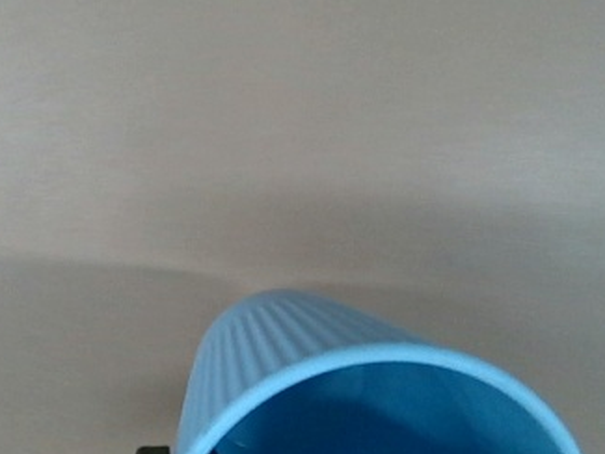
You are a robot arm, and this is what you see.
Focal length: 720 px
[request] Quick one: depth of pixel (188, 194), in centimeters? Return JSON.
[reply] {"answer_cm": 25.3}
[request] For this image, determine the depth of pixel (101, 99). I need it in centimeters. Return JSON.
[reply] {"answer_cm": 24.5}
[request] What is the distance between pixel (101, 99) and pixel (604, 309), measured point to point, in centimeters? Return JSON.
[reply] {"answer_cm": 19.9}
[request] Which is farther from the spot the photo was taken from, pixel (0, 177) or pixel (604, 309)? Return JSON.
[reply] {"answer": "pixel (604, 309)"}
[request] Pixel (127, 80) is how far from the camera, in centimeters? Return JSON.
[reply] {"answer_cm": 24.6}
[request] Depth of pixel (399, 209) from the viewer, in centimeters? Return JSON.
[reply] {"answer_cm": 26.5}
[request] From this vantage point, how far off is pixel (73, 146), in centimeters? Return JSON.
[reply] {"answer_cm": 24.5}
